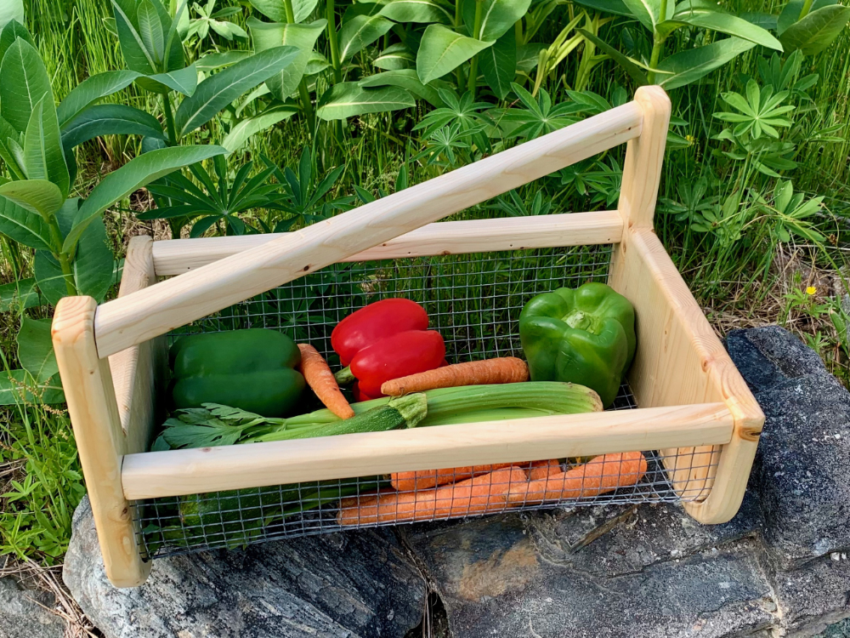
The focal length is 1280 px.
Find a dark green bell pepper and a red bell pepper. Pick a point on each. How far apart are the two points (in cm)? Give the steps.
Dark green bell pepper: pixel (237, 371), depth ≈ 104.4 cm
Red bell pepper: pixel (376, 326), depth ≈ 109.9 cm
Gap in the image plane ≈ 11.7 cm
Depth gap = 109.9 - 104.4 = 5.5 cm
Total distance = sqrt(gap in the image plane^2 + depth gap^2) = sqrt(11.7^2 + 5.5^2) = 12.9 cm
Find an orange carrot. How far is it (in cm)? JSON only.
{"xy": [433, 500], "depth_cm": 99.1}
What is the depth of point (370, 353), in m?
1.080
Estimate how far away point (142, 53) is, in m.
1.112
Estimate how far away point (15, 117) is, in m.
1.010
